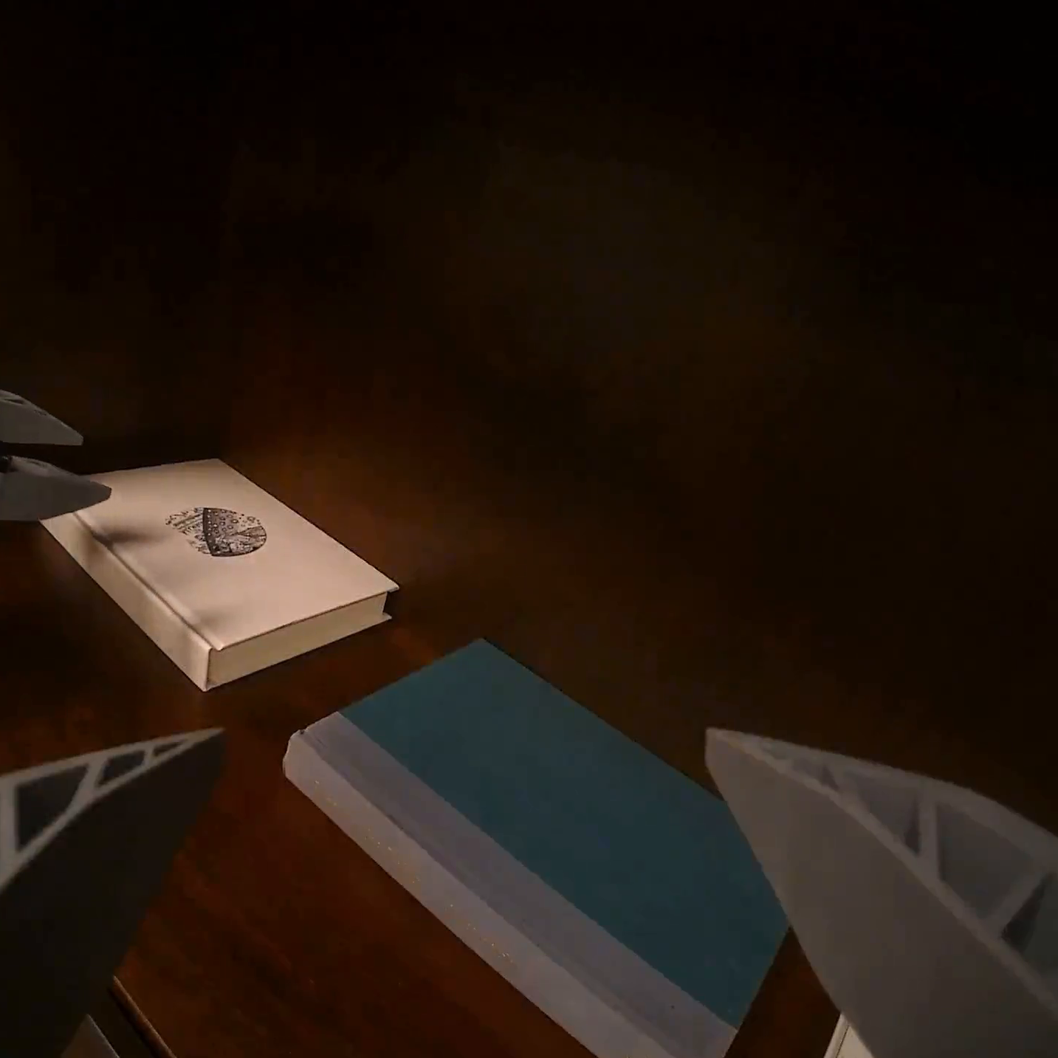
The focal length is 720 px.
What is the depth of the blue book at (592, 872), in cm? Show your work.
Actual size ≈ 23.7 cm
Opposite edges: (377, 692), (750, 1004)
Apparent size = √((750 − 377)² + (1004 − 692)²) = 486 px
Depth = focal length × actual size ÷ apparent size = 720 × 23.7 ÷ 486 = 35.1 cm
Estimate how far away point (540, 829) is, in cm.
34.5
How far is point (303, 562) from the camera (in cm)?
51.0
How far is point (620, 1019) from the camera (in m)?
0.266
